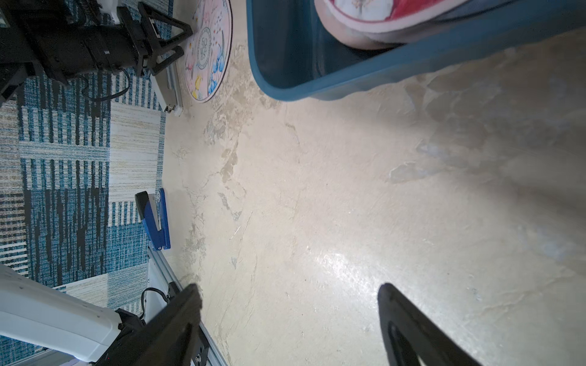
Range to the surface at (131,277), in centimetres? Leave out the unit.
67.8

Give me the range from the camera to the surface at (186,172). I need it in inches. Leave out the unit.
17.8

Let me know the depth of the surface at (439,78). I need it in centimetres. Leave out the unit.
14.6

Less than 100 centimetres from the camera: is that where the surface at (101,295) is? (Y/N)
Y

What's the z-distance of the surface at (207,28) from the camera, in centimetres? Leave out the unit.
36.9

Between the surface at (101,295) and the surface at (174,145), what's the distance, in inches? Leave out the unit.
20.5

